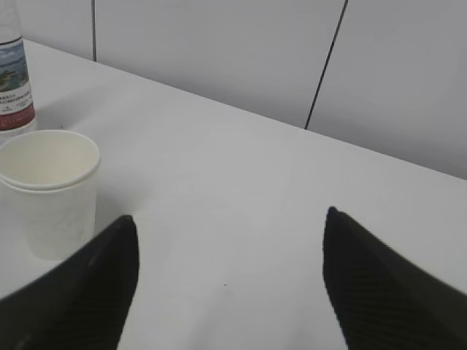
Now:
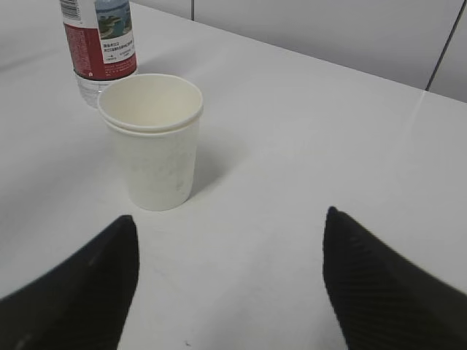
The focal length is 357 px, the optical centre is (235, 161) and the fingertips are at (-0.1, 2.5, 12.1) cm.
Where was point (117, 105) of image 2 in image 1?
[15, 163]
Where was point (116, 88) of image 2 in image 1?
[14, 146]
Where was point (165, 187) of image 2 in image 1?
[66, 237]
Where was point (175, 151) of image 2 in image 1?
[75, 203]
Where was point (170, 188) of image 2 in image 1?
[71, 237]
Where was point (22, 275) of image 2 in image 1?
out of view
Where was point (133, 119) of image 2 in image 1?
[31, 178]
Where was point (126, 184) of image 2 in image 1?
[27, 240]
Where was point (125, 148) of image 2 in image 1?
[24, 205]
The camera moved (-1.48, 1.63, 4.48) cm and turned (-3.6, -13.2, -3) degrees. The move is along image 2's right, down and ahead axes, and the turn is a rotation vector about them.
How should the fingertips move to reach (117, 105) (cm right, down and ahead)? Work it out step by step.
Match in image 1: (15, 163)
Lens distortion: small
With the camera's turn undone = (15, 163) rotated by (3.6, 13.2, 3) degrees = (116, 133)
Disparity in y = 133 - 105 = 28 px
Pixels from centre = 133 - 161 = -28 px
Depth = (focal length * move down - pixels from centre * move ahead) / disparity = (357 * 1.63 - (-28) * 4.48) / 28 = (581.91 - (-125.44)) / 28 = 707.35 / 28 = 25.3 cm
Right of the camera = (x - centre x) * depth / focal length = (117 - 235) * 25.3 / 357 = -8.4 cm
Down from the camera = (y - centre y) * depth / focal length = (105 - 161) * 25.3 / 357 = -4.0 cm
Offset = (right, down, depth) - fingertips = (-8.4, -4.0, 25.3) - (-0.1, 2.5, 12.1) = (-8.3, -6.5, 13.2) cm
If I closed now, would that point be between the fingertips? no
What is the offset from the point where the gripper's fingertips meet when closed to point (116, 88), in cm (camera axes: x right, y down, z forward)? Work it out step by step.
Match in image 1: (14, 146)
Lens distortion: small
With the camera's turn undone = (14, 146) rotated by (3.6, 13.2, 3) degrees = (116, 118)
Disparity in y = 118 - 88 = 30 px
Pixels from centre = 118 - 161 = -43 px
Depth = (focal length * move down - pixels from centre * move ahead) / disparity = (357 * 1.63 - (-43) * 4.48) / 30 = (581.91 - (-192.64)) / 30 = 774.55 / 30 = 25.8 cm
Right of the camera = (x - centre x) * depth / focal length = (116 - 235) * 25.8 / 357 = -8.6 cm
Down from the camera = (y - centre y) * depth / focal length = (88 - 161) * 25.8 / 357 = -5.3 cm
Offset = (right, down, depth) - fingertips = (-8.6, -5.3, 25.8) - (-0.1, 2.5, 12.1) = (-8.5, -7.8, 13.7) cm
If I closed now, would that point be between the fingertips? no
